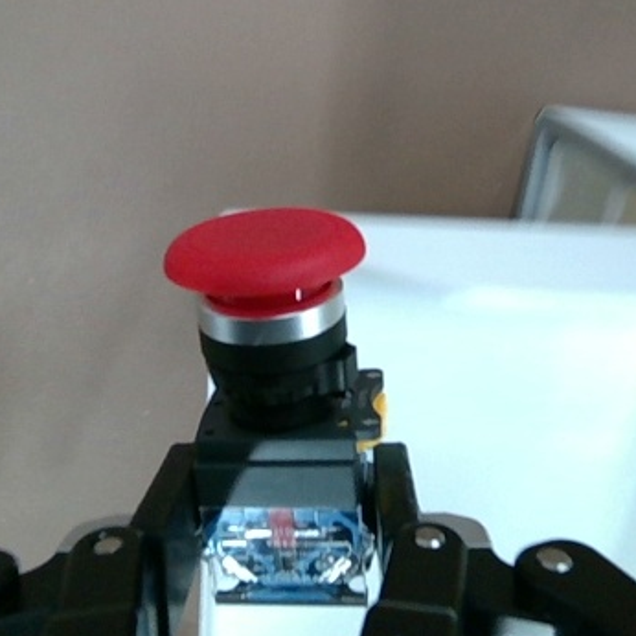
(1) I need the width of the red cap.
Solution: Somewhere near 4.0 cm.
